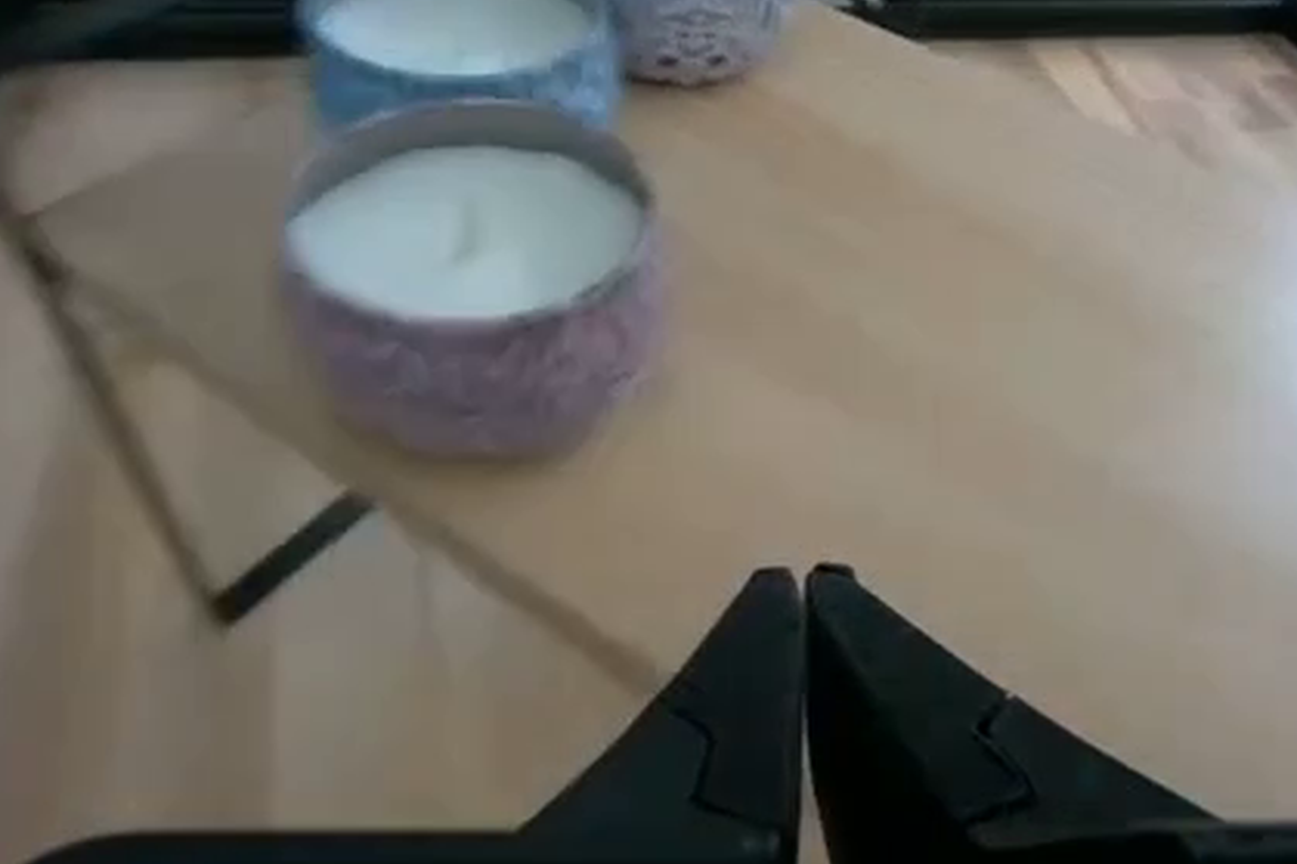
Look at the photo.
Would you say the bowl at (493, 385) is wider than 2 centimetres? Return a boolean. true
Is the tea-light cup at (472, 270) too wide to grasp if the fingers open to 4 centimetres? Return a boolean. true
In the camera's frame, what displacement brings the bowl at (493, 385) to where the blue-patterned cup at (363, 85) is? Give left/right, up/down and forward/back. left by 3.1 centimetres, up by 5.6 centimetres, forward by 3.2 centimetres
